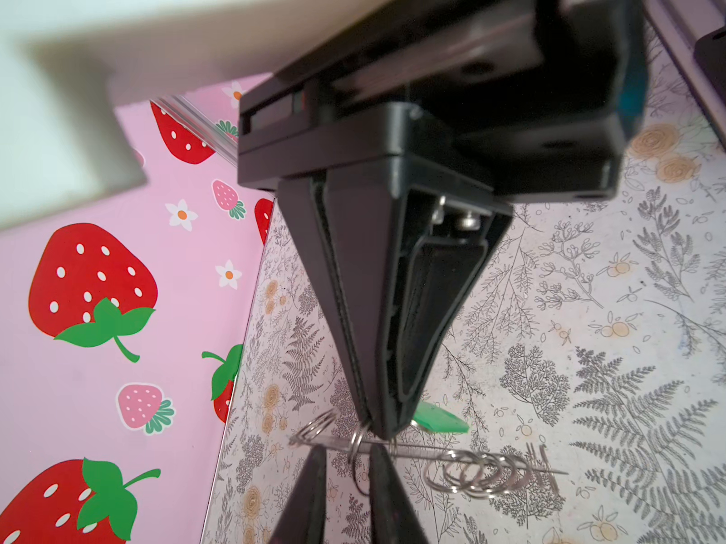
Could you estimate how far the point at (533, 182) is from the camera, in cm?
8.5 cm
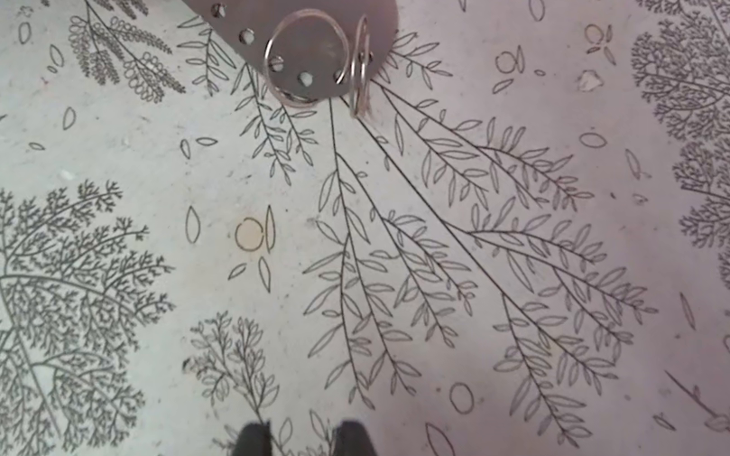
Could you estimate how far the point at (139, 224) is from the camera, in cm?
14.4 cm
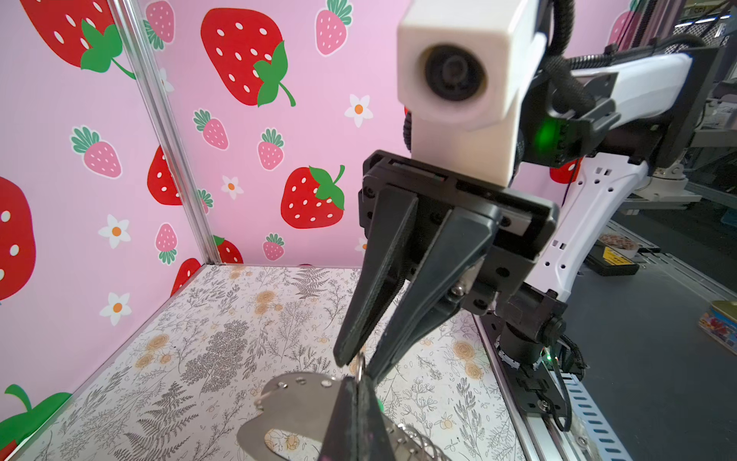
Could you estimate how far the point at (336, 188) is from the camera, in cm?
66.8 cm
